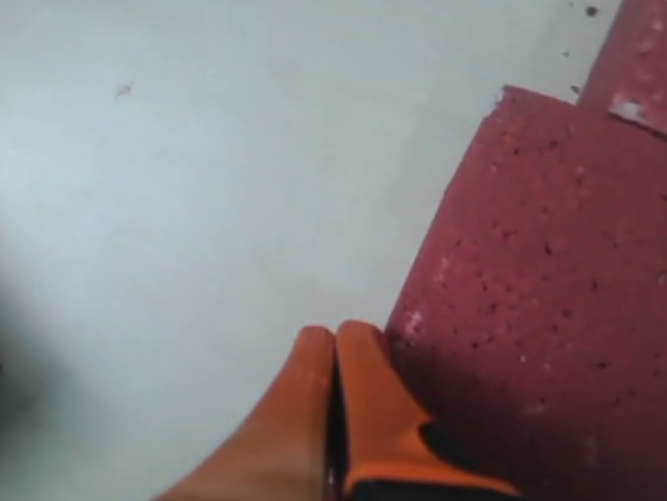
Q1. Can you estimate how far the surface at (x=121, y=213) is from the surface at (x=96, y=263), in metres?
A1. 0.016 metres.

Q2. Less than 0.4 metres from the camera: is that where the surface at (x=352, y=236) is?
A2. Yep.

Q3. How far does the camera sit from the surface at (x=121, y=213), in metres?
A3. 0.175 metres.

Q4. Range to the surface at (x=203, y=64), in metres?
A4. 0.175 metres.

Q5. How far back from the lens is the surface at (x=239, y=437), in metres?
A5. 0.078 metres.

